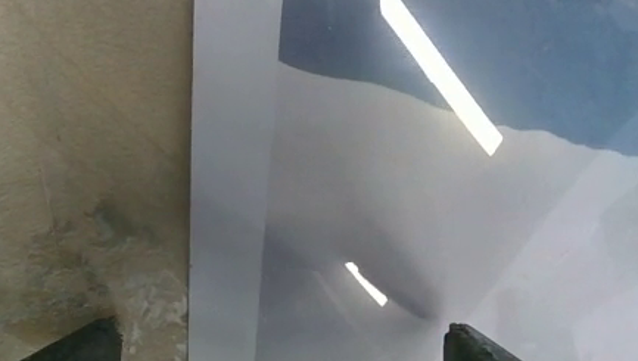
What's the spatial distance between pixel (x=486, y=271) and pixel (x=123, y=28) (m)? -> Approximately 0.102 metres.
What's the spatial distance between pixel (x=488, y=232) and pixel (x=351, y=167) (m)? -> Approximately 0.040 metres.
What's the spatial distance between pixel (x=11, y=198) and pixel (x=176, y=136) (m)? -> Approximately 0.036 metres.
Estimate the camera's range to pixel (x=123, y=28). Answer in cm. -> Approximately 12.1 centimetres.
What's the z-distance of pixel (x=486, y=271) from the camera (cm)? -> Approximately 15.9 centimetres.
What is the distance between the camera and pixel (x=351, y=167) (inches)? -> Approximately 5.5 inches.
